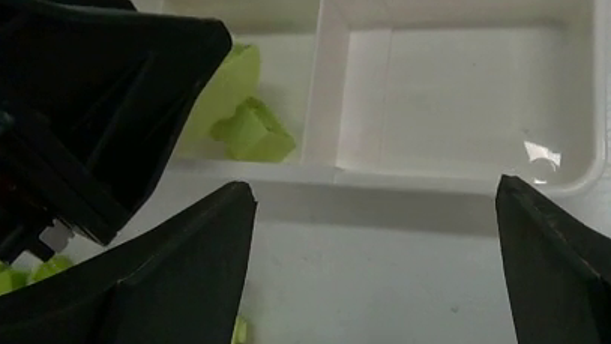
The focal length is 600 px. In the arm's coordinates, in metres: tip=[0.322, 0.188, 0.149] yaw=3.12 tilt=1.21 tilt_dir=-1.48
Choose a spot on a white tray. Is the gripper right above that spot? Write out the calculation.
White tray: pixel (437, 69)
Where the gripper would land: (463, 244)
Offset right in the image ≈ -0.008 m
Offset up in the image ≈ 0.082 m
Image right, in the arm's axes = (cos(yaw), sin(yaw)) = (cos(3.12), sin(3.12)) = (-1.000, 0.022)
Image up, in the arm's axes = (-sin(yaw), cos(yaw)) = (-0.022, -1.000)
Move = offset right × image right + offset up × image up = -0.008 × (-1.000, 0.022) + 0.082 × (-0.022, -1.000) = (0.006, -0.082) m
Goal = tip + move = (0.322, 0.188) + (0.006, -0.082) = (0.328, 0.106) m
Length of the move = √(0.006² + (-0.082)²) = 0.082 m
Lined up (within 0.02 m)? 0.082 ≥ 0.02, so no
